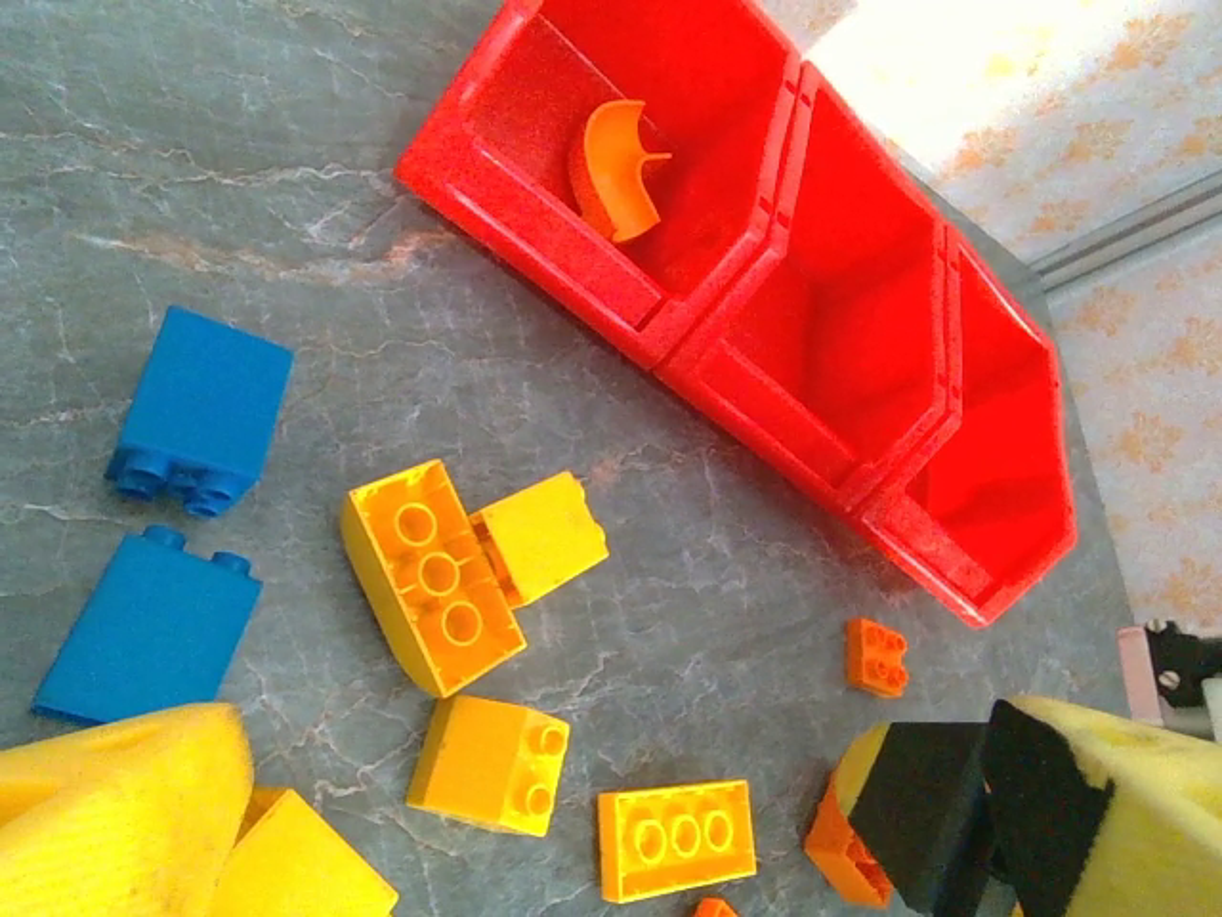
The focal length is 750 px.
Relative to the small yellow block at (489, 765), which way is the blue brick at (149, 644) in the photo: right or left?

left

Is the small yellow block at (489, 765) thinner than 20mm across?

no

